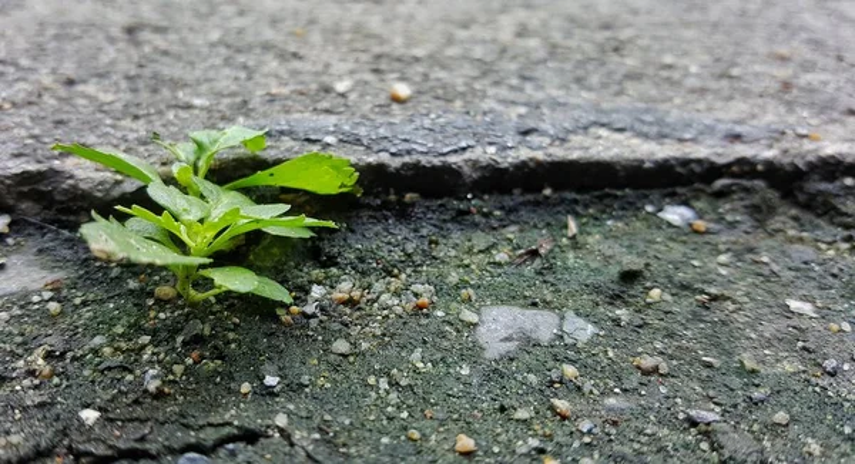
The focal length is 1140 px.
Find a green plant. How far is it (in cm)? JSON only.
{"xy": [207, 209], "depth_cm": 19.8}
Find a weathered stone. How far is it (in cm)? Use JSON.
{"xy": [513, 329], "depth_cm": 20.8}
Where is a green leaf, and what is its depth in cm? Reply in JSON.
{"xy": [308, 175], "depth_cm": 20.6}
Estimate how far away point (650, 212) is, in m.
0.24
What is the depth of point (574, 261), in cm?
22.4
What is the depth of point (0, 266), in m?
0.21
